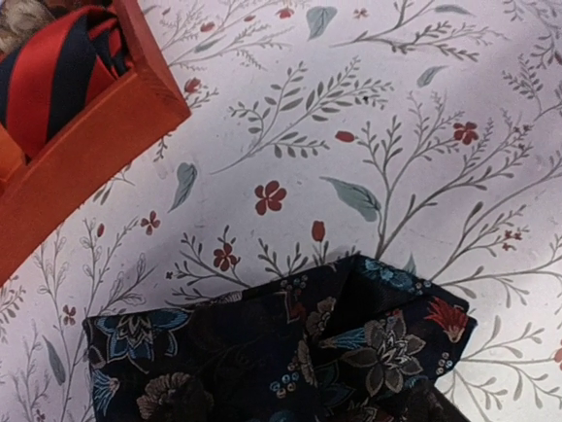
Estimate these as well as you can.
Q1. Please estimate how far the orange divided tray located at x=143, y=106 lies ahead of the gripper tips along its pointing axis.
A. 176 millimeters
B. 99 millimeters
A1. B. 99 millimeters

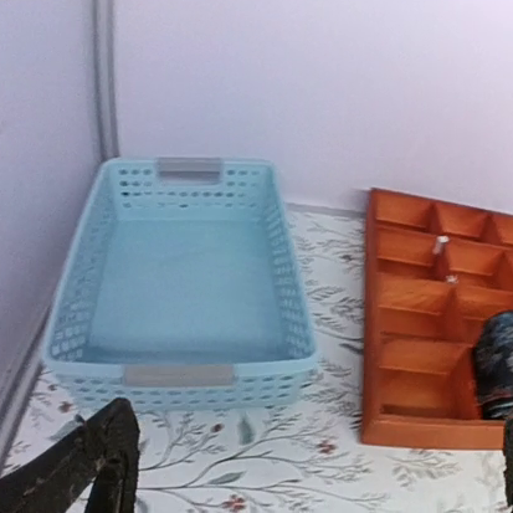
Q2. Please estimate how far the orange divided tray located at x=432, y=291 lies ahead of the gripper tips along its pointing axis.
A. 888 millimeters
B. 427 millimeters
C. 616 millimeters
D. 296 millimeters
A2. D. 296 millimeters

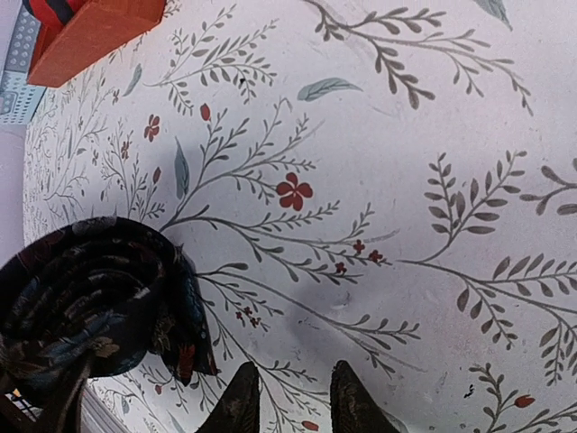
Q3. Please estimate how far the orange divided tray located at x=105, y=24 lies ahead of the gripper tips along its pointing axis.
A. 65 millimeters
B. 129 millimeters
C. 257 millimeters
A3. B. 129 millimeters

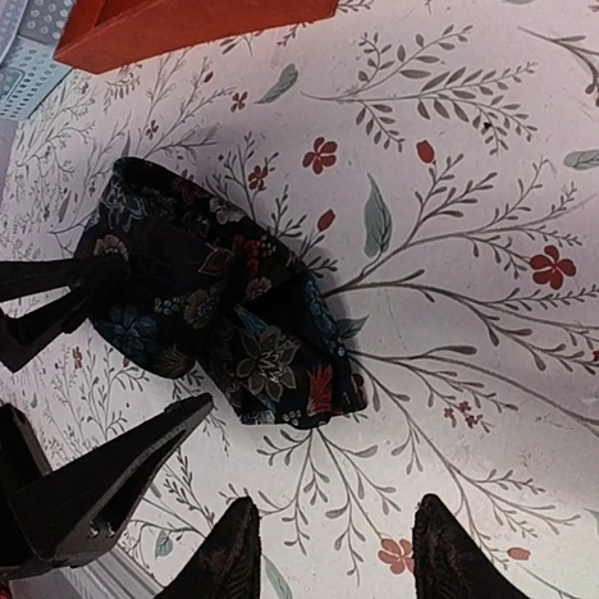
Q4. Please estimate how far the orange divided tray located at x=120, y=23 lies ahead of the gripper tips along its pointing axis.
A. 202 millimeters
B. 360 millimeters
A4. A. 202 millimeters

